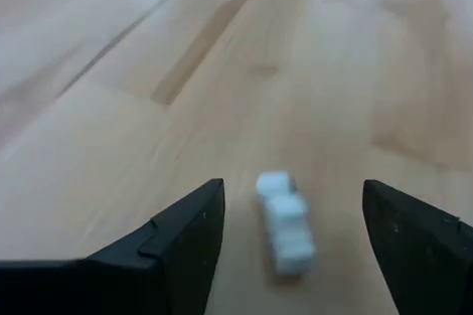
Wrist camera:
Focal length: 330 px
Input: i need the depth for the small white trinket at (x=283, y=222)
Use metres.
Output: 0.100 metres.
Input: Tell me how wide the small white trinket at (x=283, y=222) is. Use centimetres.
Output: Somewhere near 1.4 centimetres.
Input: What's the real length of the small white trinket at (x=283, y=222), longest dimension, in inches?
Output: Estimated 1.4 inches.
